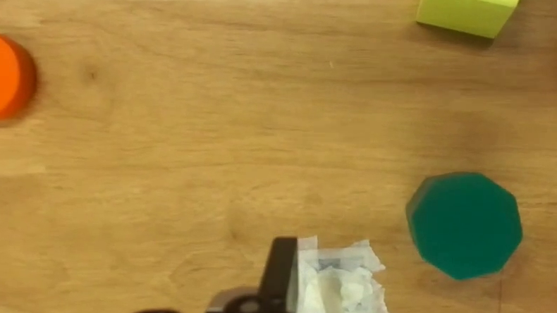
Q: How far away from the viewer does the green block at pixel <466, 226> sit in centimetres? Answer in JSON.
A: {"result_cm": 17.2}
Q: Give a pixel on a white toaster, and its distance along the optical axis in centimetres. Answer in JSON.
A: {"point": null, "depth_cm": null}
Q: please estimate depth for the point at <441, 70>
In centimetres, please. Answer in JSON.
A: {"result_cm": 21.5}
